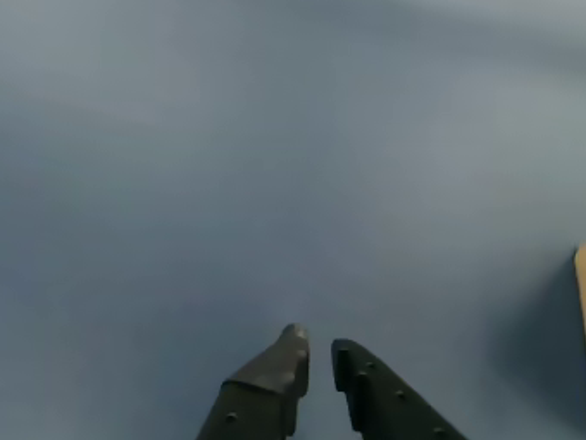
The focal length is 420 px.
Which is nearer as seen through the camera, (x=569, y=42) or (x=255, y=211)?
(x=255, y=211)

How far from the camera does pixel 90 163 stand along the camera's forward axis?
157 mm

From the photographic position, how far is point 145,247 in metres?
0.151

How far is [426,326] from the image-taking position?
16.1 cm

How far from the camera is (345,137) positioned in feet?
0.599

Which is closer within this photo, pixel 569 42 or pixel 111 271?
pixel 111 271

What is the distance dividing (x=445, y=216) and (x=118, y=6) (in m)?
0.173

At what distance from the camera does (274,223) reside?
0.164 m

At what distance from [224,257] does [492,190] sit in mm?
115

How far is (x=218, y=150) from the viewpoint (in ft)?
0.556

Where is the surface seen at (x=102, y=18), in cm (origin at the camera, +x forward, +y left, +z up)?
(18.0, 8.8, 9.2)

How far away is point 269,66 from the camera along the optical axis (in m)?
0.188

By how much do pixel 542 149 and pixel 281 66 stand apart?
12.2 cm

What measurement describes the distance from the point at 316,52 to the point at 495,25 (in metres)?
0.099

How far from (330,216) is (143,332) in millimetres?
80

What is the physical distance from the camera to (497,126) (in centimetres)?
19.8

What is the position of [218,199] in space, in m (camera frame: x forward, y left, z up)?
(0.163, 0.030, 0.008)

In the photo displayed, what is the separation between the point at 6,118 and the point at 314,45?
138 millimetres

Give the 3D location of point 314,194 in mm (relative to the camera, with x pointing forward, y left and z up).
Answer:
(171, -8, 11)

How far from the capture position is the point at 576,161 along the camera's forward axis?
199 millimetres
